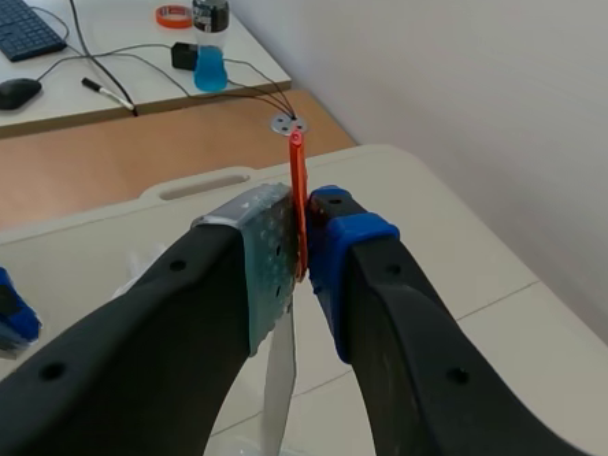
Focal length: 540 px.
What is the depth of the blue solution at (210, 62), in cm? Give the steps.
True size: about 9.2 cm
Edge pixels: (210, 45), (210, 91)
Apparent size = 91 - 45 = 46 px
Distance = focal length * true size / apparent size = 540 * 9.2 / 46 = 108.0 cm
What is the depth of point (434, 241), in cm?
60.5
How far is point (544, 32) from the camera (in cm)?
67.7
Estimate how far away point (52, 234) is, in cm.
51.4
